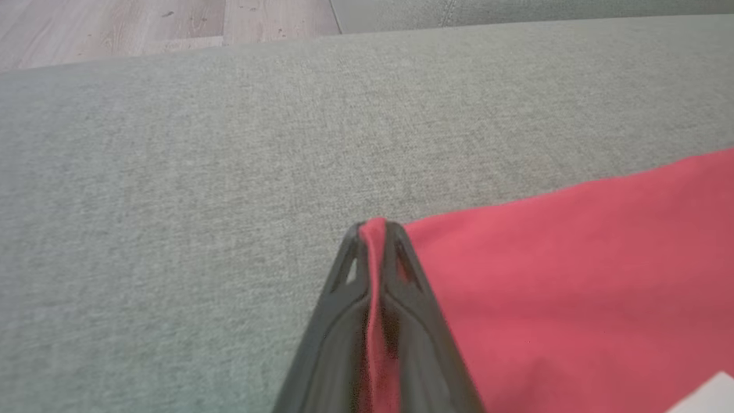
Input: How much distance separates the camera from the spot at pixel <220, 358>? Tell me briefly.
Output: It's about 10.0 centimetres away.
Input: The spot at pixel <424, 382> is how far from the camera? Tell me briefly.
Output: It's roughly 6.3 centimetres from the lens.
Input: Estimate the real-world distance between the spot at pixel <220, 358> and the spot at pixel <274, 238>. Tell me briefly.
Output: I'd say 3.9 centimetres.
Input: Where along the depth axis is the spot at pixel <436, 156>, counting from the camera? Tell me briefly.
Output: Depth: 14.8 centimetres.
Input: From the camera, how far is the spot at pixel <16, 126>? Tell me briefly.
Output: I'd estimate 16.9 centimetres.
Input: Measure the straight-line distance from the spot at pixel <693, 146> to the spot at pixel <714, 6>. Tell me briefly.
Output: Around 44.7 centimetres, point to point.
